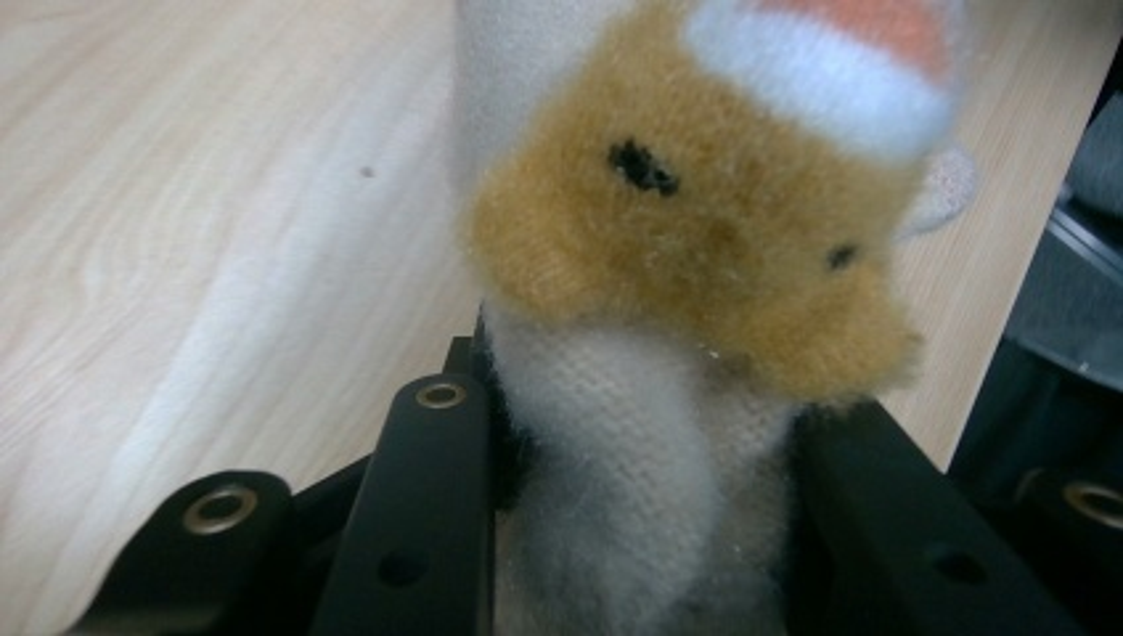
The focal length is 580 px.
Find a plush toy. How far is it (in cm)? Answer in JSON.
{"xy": [703, 160], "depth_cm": 5.8}
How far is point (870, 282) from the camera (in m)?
0.07
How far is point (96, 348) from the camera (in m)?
0.17
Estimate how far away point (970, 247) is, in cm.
23.3
